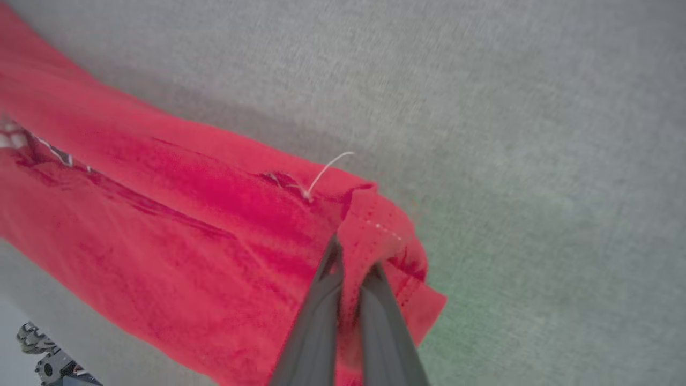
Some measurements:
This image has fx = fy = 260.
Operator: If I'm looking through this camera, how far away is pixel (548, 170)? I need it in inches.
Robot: 5.0 inches.
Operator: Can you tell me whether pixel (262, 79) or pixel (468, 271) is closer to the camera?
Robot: Pixel (468, 271).
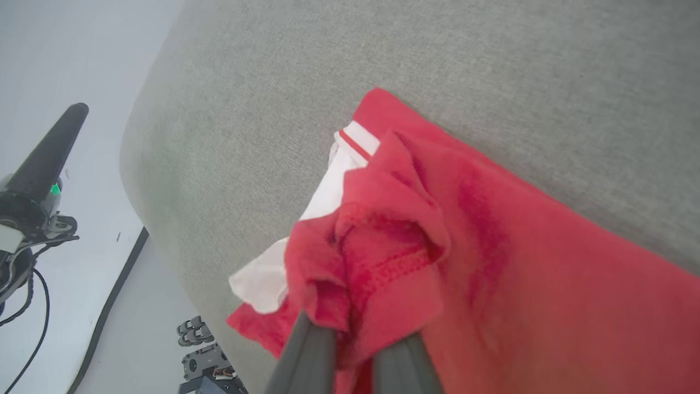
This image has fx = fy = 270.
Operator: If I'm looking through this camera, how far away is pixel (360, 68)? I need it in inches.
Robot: 7.7 inches.
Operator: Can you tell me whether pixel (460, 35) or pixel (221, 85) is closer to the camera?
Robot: Pixel (460, 35).
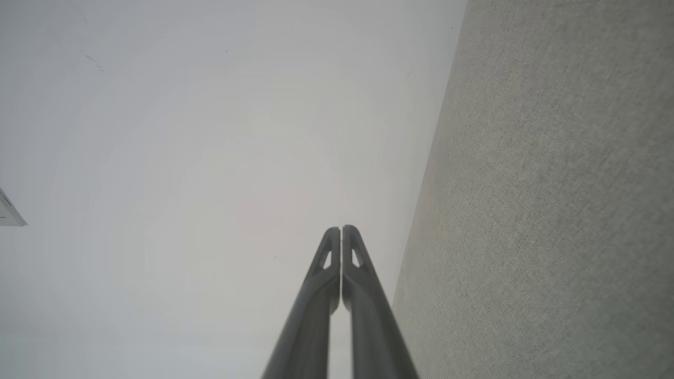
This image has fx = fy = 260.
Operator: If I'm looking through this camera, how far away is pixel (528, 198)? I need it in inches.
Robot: 7.0 inches.
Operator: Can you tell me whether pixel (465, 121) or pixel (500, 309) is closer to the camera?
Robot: Pixel (500, 309).
